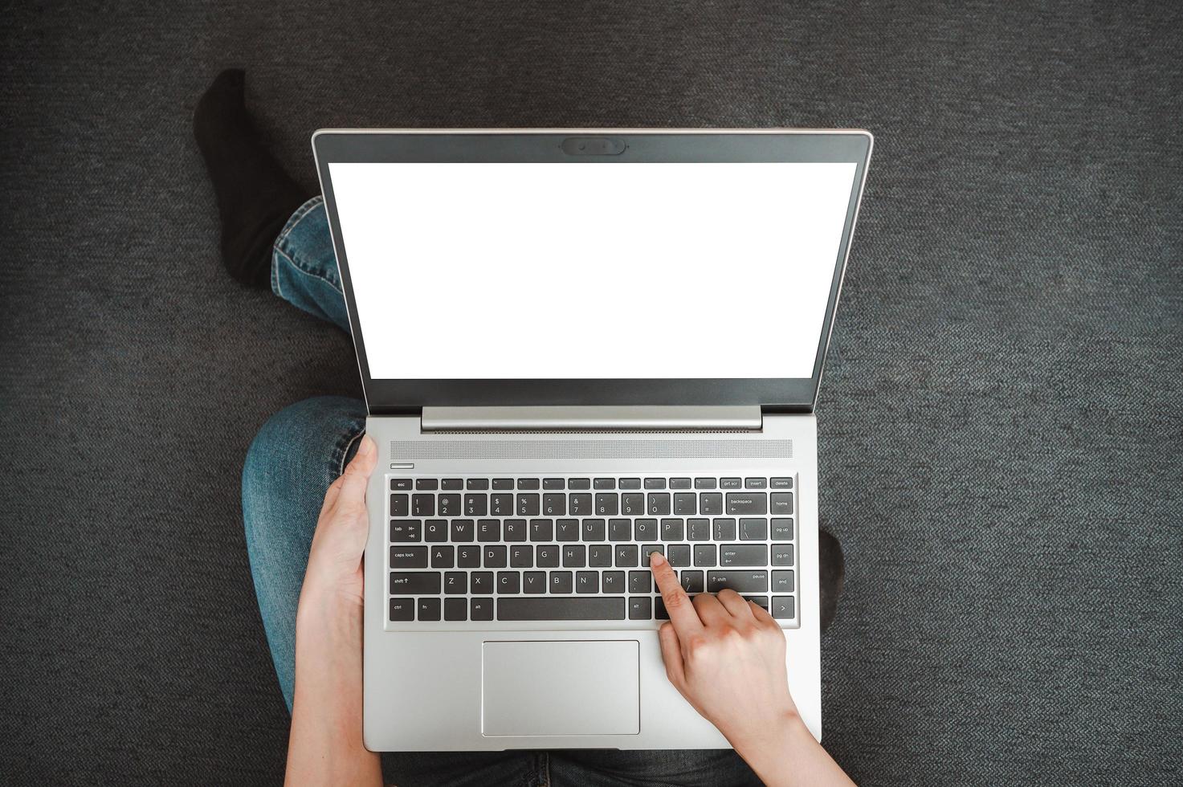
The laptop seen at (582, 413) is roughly 32.5 centimeters across.
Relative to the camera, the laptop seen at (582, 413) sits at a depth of 61.9 centimeters.
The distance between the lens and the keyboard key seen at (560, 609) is 61.8 centimeters.
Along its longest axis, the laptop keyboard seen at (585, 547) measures 28.7 centimeters.
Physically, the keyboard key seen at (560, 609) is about 8.9 centimeters in length.
